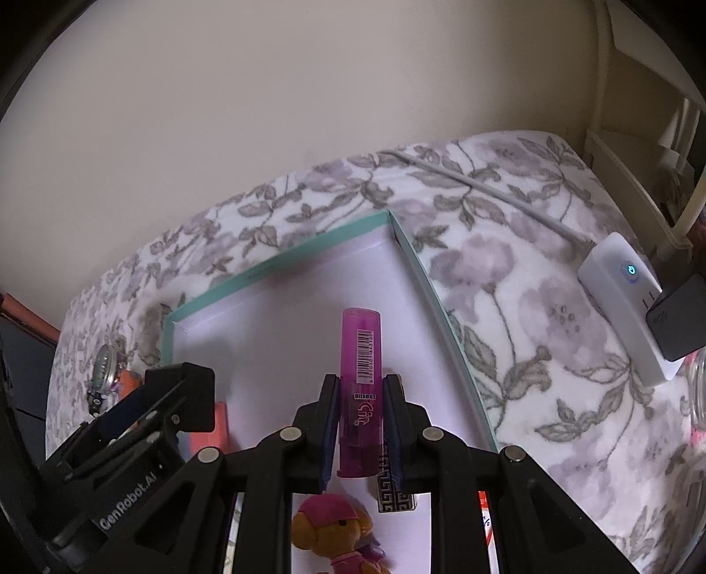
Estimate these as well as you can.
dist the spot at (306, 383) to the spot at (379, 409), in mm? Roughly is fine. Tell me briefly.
My estimate is 81 millimetres.
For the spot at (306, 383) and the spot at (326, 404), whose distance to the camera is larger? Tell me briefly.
the spot at (306, 383)
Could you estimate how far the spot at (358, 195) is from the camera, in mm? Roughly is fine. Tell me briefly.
It's about 250 millimetres away.
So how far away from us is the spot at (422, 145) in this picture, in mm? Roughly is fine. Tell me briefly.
Roughly 263 millimetres.
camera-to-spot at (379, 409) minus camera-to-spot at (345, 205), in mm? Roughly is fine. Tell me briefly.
Estimated -136 millimetres.
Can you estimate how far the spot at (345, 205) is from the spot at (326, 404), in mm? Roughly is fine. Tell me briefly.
About 206 millimetres apart.
